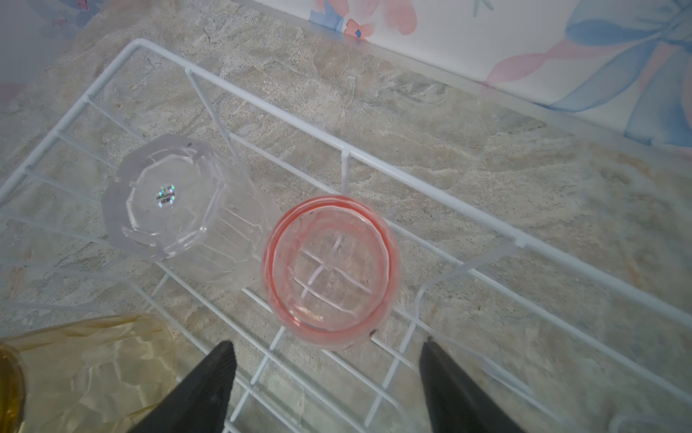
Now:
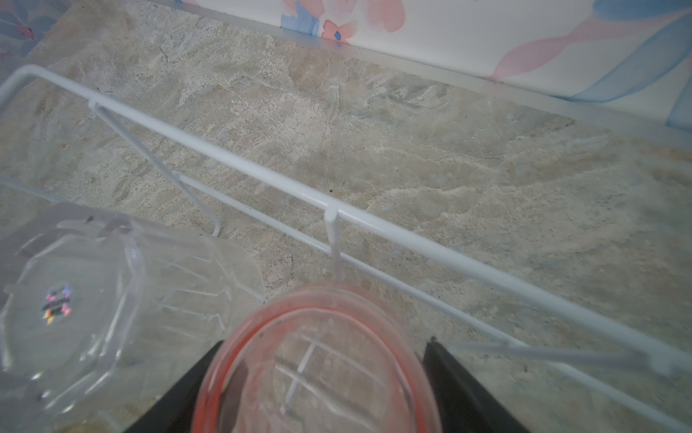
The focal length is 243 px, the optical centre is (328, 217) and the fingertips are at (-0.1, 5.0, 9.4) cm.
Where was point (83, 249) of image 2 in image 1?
[181, 166]
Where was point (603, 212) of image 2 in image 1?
[557, 198]
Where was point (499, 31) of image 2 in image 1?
[493, 44]
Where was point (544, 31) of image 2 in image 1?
[528, 47]
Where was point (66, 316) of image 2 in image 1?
[172, 204]
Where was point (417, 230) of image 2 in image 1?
[408, 199]
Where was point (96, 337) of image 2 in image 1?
[193, 217]
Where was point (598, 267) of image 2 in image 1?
[545, 239]
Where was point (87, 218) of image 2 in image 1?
[187, 144]
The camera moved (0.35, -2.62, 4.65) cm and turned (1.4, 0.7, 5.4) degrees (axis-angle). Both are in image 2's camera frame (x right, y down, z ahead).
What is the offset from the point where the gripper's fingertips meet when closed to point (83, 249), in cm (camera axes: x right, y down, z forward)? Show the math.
Same point in image 1: (181, 166)
Lens distortion: small
Without the rotation = (181, 166) rotated by (-1.4, -0.7, -5.4) degrees = (174, 186)
Parallax in x = 174 - 83 = 91 px
Pixels from centre = 174 - 328 = -154 px
Depth = (focal length * move right - pixels from centre * move ahead) / parallax = (243 * 0.35 - (-154) * 4.65) / 91 = (85.05 - (-716.1)) / 91 = 801.15 / 91 = 8.8 cm
Right of the camera = (x - centre x) * depth / focal length = (83 - 328) * 8.8 / 243 = -8.9 cm
Down from the camera = (y - centre y) * depth / focal length = (249 - 217) * 8.8 / 243 = 1.2 cm
Offset = (right, down, depth) - fingertips = (-8.9, 1.2, 8.8) - (-0.1, 5.0, 9.4) = (-8.8, -3.8, -0.6) cm
Between the fingers? no
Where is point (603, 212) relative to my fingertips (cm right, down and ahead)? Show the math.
Same point in image 1: (557, 198)
Lens distortion: small
Without the rotation = (557, 198) rotated by (-1.4, -0.7, -5.4) degrees = (548, 183)
Parallax in x = 548 - 603 = -55 px
Pixels from centre = 548 - 328 = 220 px
Depth = (focal length * move right - pixels from centre * move ahead) / parallax = (243 * 0.35 - 220 * 4.65) / (-55) = (85.05 - 1023) / (-55) = -937.95 / (-55) = 17.1 cm
Right of the camera ≈ 19.5 cm
Down from the camera ≈ -0.3 cm
Offset = (right, down, depth) - fingertips = (19.5, -0.3, 17.1) - (-0.1, 5.0, 9.4) = (19.6, -5.3, 7.7) cm
Between the fingers? no
